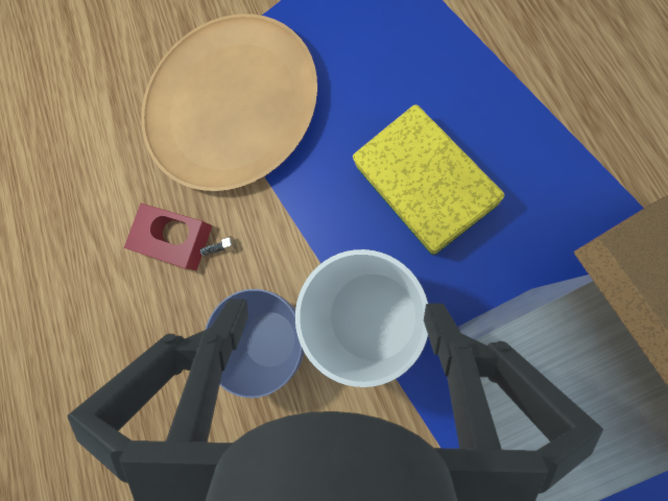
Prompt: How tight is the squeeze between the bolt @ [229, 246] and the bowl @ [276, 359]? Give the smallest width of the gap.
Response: roughly 2.1 inches

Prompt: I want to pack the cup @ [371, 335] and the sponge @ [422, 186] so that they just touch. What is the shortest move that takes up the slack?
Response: roughly 1.1 inches

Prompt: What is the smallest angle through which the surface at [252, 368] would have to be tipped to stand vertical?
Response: roughly 43 degrees

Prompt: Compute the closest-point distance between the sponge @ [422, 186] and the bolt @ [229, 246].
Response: roughly 5.2 inches

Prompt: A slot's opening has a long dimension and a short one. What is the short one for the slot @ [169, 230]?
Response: roughly 0.9 inches

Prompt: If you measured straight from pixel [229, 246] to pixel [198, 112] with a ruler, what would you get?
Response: roughly 5.9 inches

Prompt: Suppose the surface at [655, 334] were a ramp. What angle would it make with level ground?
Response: roughly 39 degrees

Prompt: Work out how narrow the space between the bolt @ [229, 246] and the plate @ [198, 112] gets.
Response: roughly 1.7 inches

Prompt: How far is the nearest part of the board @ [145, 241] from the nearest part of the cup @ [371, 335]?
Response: roughly 5.2 inches

